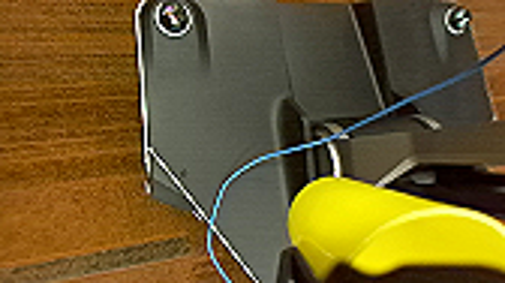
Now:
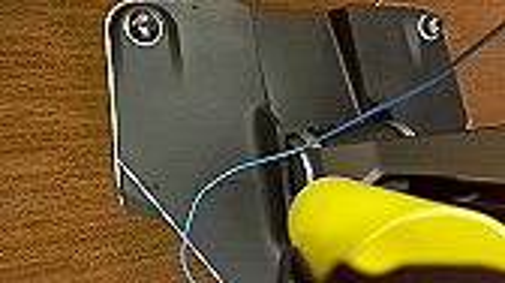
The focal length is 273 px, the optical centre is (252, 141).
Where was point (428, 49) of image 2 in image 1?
[454, 43]
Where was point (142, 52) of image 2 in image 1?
[172, 43]
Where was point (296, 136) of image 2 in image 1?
[322, 127]
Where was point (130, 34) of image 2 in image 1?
[160, 25]
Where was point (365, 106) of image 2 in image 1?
[389, 100]
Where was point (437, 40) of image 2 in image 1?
[464, 34]
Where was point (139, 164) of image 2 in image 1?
[169, 152]
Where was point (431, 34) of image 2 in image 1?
[458, 28]
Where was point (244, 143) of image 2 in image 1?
[270, 133]
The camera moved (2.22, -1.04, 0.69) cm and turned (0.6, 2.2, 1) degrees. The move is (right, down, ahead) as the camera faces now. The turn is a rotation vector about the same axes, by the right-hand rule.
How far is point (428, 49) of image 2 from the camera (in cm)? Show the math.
Same point in image 1: (454, 43)
Lens distortion: small
Corrected for the turn = (454, 43) rotated by (-0.6, -2.2, -1) degrees = (436, 45)
Parallax in x = 436 − 428 = 8 px, too small to triangulate
Depth ≈ 54.7 cm
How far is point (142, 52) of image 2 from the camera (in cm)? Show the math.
Same point in image 1: (172, 43)
Lens distortion: small
Corrected for the turn = (172, 43) rotated by (-0.6, -2.2, -1) degrees = (159, 47)
Parallax in x = 159 − 142 = 17 px
Pixels from centre = 159 − 252 = -93 px
Depth = (focal length × move right − pixels from centre × move ahead) ÷ parallax = (273 × 2.22 − (-93) × 0.69) ÷ 17 = (606.06 − (-64.17)) ÷ 17 = 670.23 ÷ 17 = 39.4 cm
